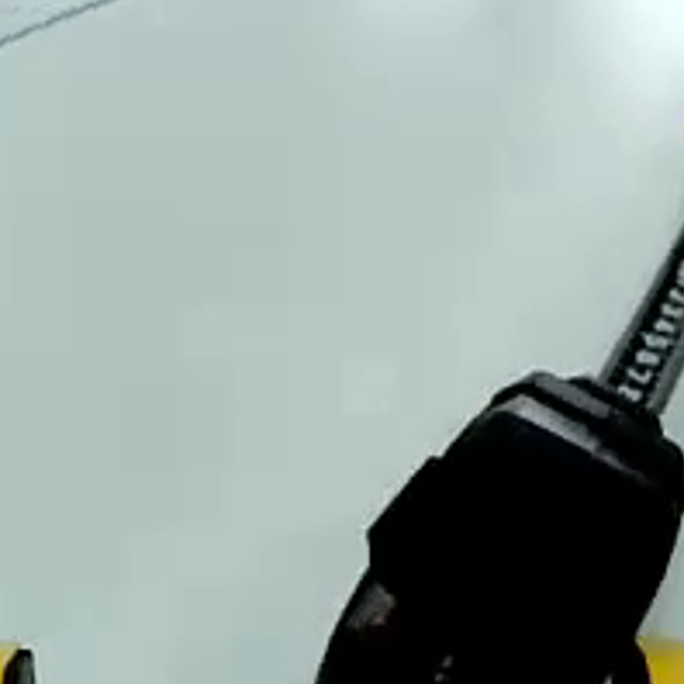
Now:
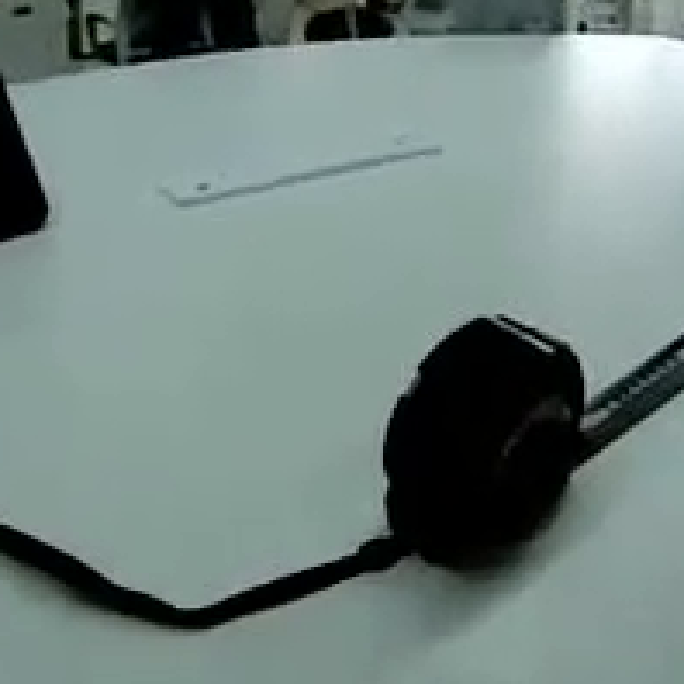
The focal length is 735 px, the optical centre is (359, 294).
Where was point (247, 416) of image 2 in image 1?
[25, 504]
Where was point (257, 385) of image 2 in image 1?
[30, 428]
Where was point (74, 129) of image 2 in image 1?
out of view
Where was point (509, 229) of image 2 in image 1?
[364, 56]
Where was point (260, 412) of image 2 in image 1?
[46, 491]
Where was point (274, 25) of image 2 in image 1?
out of view
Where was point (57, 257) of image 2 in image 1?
out of view
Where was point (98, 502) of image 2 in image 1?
out of view
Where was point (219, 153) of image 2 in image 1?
out of view
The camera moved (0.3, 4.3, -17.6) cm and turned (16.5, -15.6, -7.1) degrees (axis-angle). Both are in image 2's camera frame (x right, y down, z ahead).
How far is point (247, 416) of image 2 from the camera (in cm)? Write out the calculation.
In image 1: (25, 504)
Lens distortion: too large to triangulate
Depth ≈ 35.8 cm
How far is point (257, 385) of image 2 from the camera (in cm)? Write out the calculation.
In image 1: (30, 428)
Lens distortion: too large to triangulate
Depth ≈ 38.0 cm
